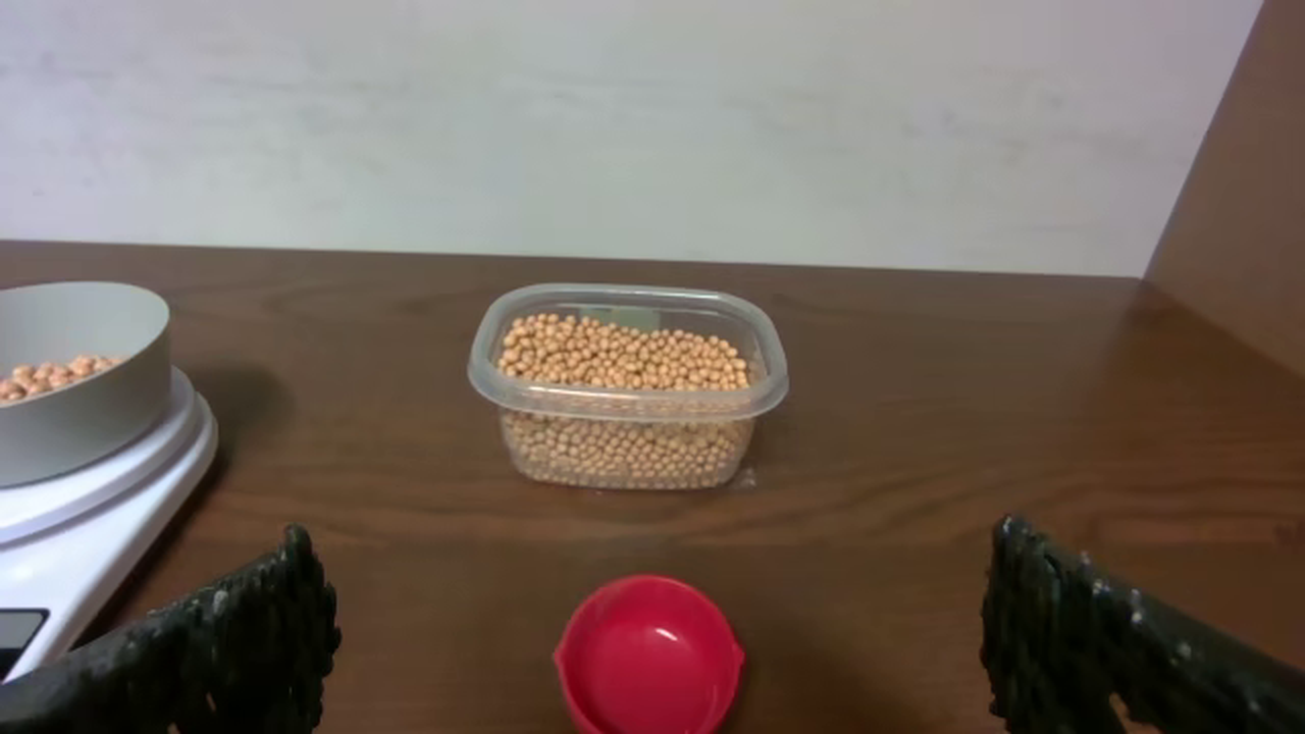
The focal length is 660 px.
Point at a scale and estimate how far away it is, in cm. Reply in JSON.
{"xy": [84, 518], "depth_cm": 28.6}
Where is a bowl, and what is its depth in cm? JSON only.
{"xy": [649, 653], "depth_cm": 25.2}
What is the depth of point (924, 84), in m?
0.560
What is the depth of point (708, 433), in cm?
32.5
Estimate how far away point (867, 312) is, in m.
0.552
